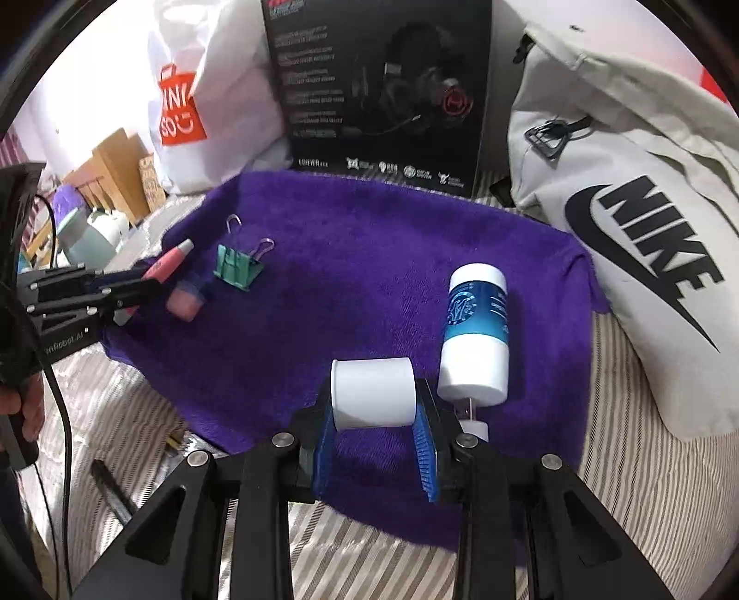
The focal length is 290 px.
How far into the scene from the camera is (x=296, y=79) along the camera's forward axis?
202 millimetres

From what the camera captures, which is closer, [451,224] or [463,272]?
[463,272]

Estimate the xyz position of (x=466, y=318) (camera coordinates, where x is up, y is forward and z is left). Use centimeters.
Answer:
(-0.2, 13.9, -4.6)

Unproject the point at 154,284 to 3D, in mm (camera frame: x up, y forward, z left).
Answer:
(22, 162, 163)

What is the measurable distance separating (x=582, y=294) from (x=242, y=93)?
0.347m

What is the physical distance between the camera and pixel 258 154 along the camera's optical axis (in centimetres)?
27.5

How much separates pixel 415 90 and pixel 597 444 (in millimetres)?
297

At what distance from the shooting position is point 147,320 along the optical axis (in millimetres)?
182

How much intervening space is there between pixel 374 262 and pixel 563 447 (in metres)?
0.172

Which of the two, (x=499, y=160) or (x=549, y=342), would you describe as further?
(x=499, y=160)

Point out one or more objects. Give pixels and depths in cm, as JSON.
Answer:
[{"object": "white cap", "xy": [373, 391], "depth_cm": 10.3}, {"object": "blue-and-white bottle", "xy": [476, 337], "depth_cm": 13.0}, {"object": "binder clip", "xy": [235, 271], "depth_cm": 19.8}, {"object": "earpick", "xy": [169, 263], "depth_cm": 17.4}]

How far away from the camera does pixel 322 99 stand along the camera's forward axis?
0.713 feet

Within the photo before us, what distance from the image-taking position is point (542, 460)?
0.203ft

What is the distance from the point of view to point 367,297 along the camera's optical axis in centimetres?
19.0

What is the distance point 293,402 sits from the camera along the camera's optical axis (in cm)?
15.3

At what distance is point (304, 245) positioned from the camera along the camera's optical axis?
223 millimetres

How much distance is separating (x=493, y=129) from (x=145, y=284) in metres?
0.318
